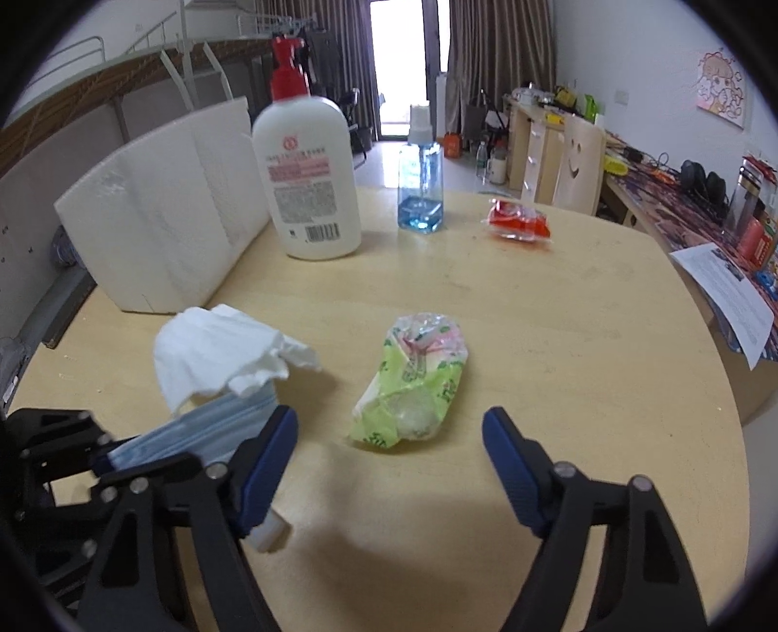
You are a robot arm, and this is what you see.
Input: To slide the white tissue away from the green tissue packet at x=414, y=383, which way do I push it, left or right, from the camera's view?
A. right B. left
Output: B
Input: If a person has spotted the white tissue, is looking rightward in the picture the right advice for finding the green tissue packet at x=414, y=383?
A. yes B. no
Output: A
